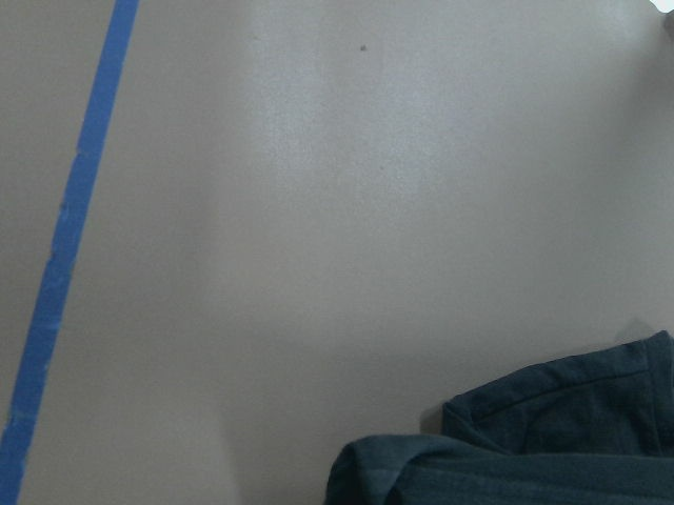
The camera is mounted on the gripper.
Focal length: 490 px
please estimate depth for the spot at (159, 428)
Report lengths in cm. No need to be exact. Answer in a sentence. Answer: The camera sees the spot at (159, 428) at a depth of 19 cm.
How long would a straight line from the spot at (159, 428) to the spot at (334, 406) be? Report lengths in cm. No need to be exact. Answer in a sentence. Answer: The vector from the spot at (159, 428) to the spot at (334, 406) has a length of 7 cm.
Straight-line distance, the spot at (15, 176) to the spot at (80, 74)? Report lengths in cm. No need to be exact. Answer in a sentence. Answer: A straight line from the spot at (15, 176) to the spot at (80, 74) would be 5 cm long.
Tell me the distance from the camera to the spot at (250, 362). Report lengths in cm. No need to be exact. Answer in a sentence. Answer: From the lens, the spot at (250, 362) is about 21 cm away.
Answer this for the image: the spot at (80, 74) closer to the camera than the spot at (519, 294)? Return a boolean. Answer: true
